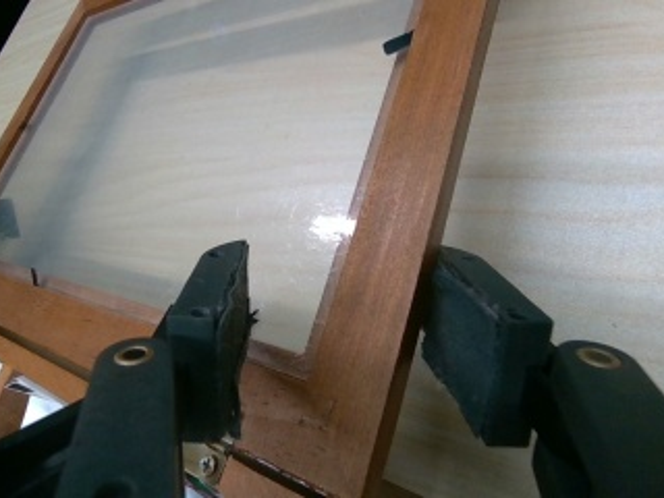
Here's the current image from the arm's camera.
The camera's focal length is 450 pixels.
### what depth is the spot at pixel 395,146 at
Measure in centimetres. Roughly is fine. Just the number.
10

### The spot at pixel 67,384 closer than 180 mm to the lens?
Yep

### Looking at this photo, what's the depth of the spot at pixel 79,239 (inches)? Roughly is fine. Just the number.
9

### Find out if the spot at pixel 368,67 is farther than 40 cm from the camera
Nope

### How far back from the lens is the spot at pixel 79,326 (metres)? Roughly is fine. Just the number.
0.13

